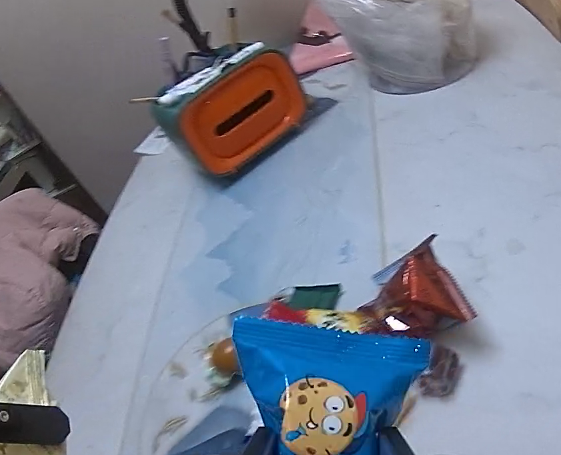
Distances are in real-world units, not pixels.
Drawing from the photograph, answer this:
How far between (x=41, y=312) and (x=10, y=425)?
0.932 meters

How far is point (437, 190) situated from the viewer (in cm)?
54.0

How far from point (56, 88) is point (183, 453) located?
3.665 feet

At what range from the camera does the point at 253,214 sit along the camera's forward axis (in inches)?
25.76

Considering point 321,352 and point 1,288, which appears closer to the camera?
point 321,352

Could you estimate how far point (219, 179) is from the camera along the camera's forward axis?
29.98 inches

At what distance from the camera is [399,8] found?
632 mm

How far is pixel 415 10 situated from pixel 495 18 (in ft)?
0.925

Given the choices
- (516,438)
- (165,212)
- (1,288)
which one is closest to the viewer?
(516,438)

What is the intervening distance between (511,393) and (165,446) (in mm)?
331

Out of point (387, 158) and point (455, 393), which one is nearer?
point (455, 393)

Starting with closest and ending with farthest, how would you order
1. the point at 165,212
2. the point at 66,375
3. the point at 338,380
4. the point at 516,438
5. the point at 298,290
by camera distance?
the point at 338,380, the point at 516,438, the point at 298,290, the point at 66,375, the point at 165,212

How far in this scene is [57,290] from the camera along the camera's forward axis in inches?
41.97

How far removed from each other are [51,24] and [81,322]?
2.741 ft

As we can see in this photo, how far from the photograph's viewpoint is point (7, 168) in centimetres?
327.1

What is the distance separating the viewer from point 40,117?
4.236ft

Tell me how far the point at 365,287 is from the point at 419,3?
16.36 inches

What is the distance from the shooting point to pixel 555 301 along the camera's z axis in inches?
14.93

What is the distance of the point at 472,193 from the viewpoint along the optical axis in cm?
51.3

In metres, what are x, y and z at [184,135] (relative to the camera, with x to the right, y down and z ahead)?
(-0.131, -0.128, 0.665)

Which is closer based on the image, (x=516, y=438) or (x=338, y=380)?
(x=338, y=380)

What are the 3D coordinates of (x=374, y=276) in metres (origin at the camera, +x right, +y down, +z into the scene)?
(0.090, 0.046, 0.470)

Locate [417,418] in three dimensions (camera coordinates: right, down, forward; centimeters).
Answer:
(10.9, 15.0, 36.2)
